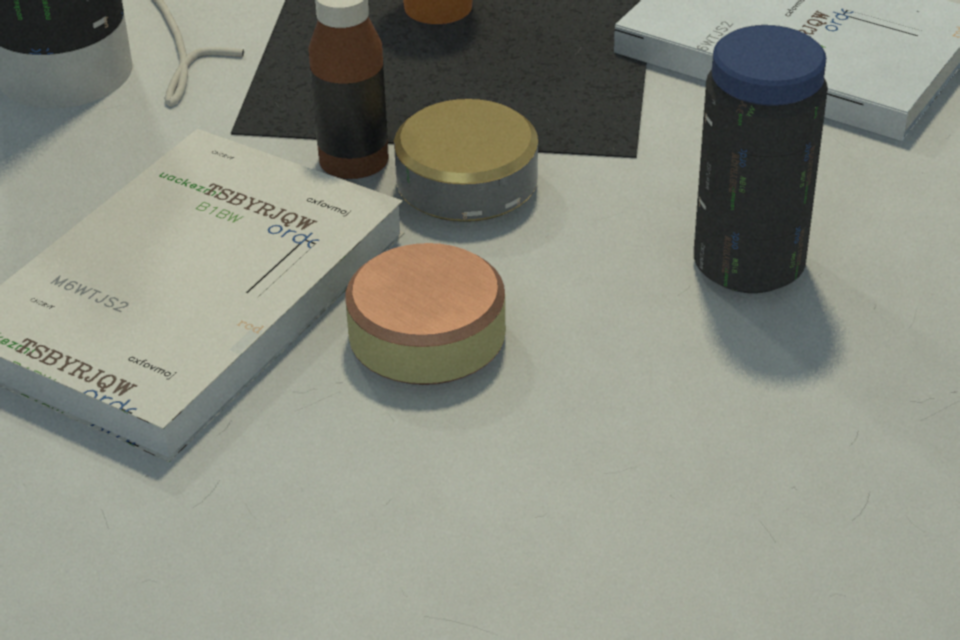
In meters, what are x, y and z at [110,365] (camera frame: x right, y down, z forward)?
(-0.191, 0.023, 0.934)

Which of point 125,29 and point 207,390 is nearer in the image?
point 207,390

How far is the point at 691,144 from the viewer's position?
1.119 m

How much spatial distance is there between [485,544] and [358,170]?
12.14 inches

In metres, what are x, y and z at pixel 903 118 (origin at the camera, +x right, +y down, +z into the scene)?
(0.258, -0.123, 1.105)

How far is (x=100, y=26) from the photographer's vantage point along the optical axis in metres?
1.143

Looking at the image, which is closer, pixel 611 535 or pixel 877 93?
pixel 611 535

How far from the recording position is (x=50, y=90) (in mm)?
1154

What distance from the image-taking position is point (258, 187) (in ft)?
3.450

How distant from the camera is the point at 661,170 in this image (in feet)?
3.603

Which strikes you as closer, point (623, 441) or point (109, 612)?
point (109, 612)

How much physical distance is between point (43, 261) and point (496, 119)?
0.277 metres

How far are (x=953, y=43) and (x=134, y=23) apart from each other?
21.54 inches

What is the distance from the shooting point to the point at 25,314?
3.172 ft

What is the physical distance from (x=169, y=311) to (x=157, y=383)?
0.057 metres

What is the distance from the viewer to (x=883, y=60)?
45.14 inches

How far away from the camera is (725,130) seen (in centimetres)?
94.1

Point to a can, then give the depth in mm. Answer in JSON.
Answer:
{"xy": [466, 160], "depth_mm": 1046}
